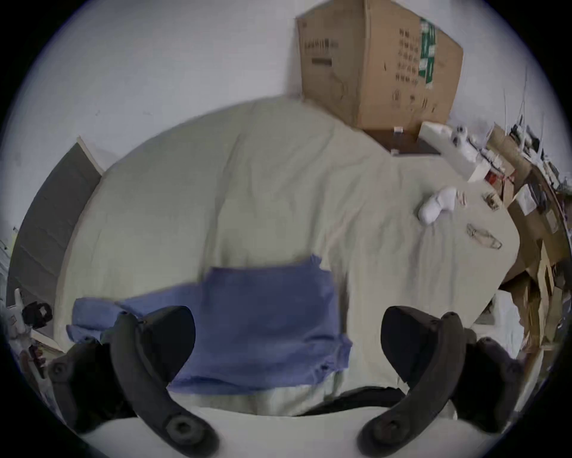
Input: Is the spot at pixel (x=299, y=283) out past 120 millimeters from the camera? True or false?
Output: True
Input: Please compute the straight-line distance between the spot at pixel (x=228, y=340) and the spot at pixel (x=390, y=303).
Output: 231 millimeters
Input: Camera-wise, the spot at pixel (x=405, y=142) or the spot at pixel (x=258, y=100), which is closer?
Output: The spot at pixel (x=405, y=142)
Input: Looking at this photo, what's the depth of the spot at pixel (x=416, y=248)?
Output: 238 millimeters
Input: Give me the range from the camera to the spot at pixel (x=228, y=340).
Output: 185 millimeters
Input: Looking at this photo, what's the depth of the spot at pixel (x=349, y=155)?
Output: 382 millimeters
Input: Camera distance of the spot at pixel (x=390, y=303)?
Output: 198 millimeters
